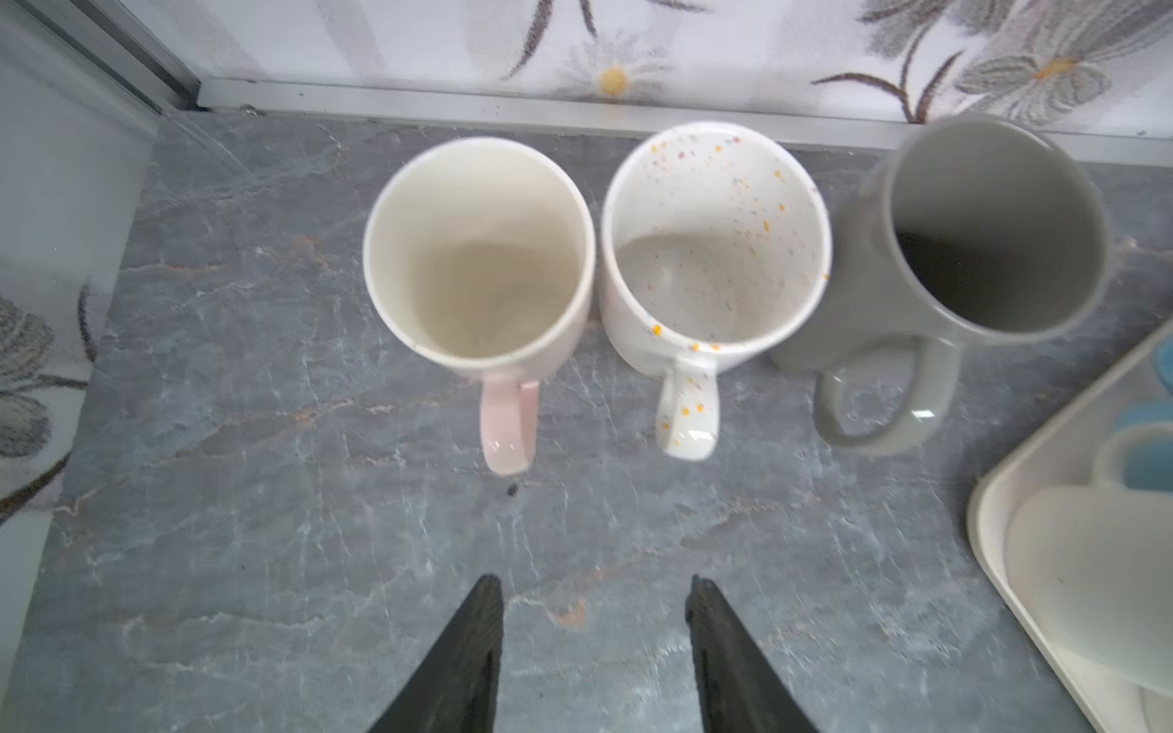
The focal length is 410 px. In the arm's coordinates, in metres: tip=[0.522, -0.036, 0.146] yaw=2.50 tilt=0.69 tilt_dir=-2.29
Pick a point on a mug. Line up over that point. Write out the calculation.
Mug: at (486, 181)
Going straight down, the gripper lands at: (580, 517)
Offset right in the image ≈ -0.039 m
Offset up in the image ≈ 0.131 m
Image right, in the arm's axes = (cos(yaw), sin(yaw)) = (cos(2.50), sin(2.50)) = (-0.801, 0.598)
Image up, in the arm's axes = (-sin(yaw), cos(yaw)) = (-0.598, -0.801)
Move = offset right × image right + offset up × image up = -0.039 × (-0.801, 0.598) + 0.131 × (-0.598, -0.801) = (-0.047, -0.128) m
Target = tip + move = (0.522, -0.036) + (-0.047, -0.128) = (0.475, -0.164) m
Distance to move = √((-0.047)² + (-0.128)²) = 0.136 m
Lined up before the move (within 0.02 m)? 0.136 ≥ 0.02, so no
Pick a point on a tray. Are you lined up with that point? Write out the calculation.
Tray: at (1052, 459)
Going straight down, the gripper lands at: (580, 517)
Offset right in the image ≈ 0.270 m
Offset up in the image ≈ 0.026 m
Image right, in the arm's axes = (cos(yaw), sin(yaw)) = (cos(2.50), sin(2.50)) = (-0.801, 0.598)
Image up, in the arm's axes = (-sin(yaw), cos(yaw)) = (-0.598, -0.801)
Move = offset right × image right + offset up × image up = 0.270 × (-0.801, 0.598) + 0.026 × (-0.598, -0.801) = (-0.232, 0.141) m
Target = tip + move = (0.522, -0.036) + (-0.232, 0.141) = (0.290, 0.105) m
Distance to move = √((-0.232)² + 0.141²) = 0.271 m
Lined up (within 0.02 m)? 0.271 ≥ 0.02, so no
